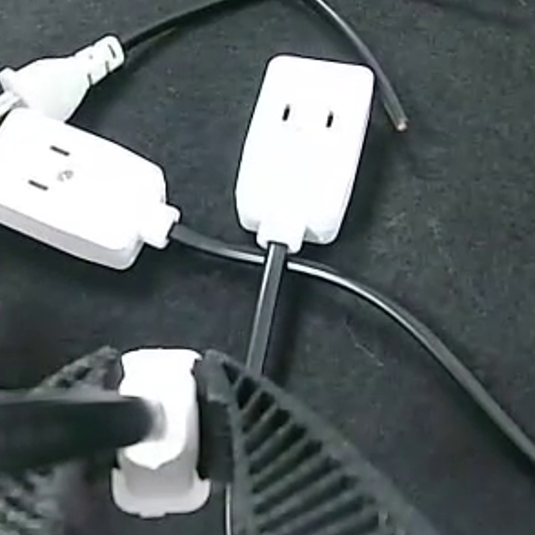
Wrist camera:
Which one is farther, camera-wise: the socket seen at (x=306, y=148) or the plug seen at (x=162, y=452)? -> the socket
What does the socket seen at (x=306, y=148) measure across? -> 3.1 centimetres
